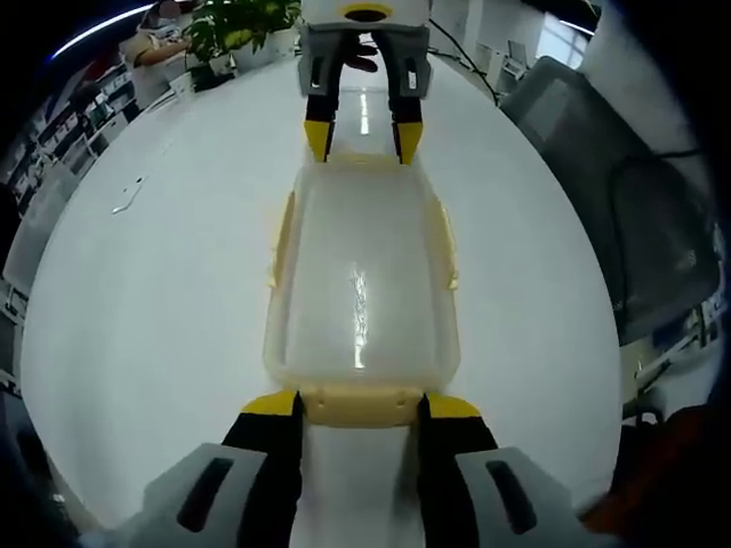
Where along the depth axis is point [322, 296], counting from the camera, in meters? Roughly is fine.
Close to 0.14 meters.
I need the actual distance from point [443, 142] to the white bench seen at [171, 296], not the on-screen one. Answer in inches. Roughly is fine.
I get 12 inches.
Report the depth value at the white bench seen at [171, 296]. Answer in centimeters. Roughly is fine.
Somewhere near 15 centimeters.
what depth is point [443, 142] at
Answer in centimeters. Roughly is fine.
About 22 centimeters.
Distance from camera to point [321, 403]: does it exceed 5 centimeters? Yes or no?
Yes.
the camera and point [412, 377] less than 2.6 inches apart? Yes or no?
No.
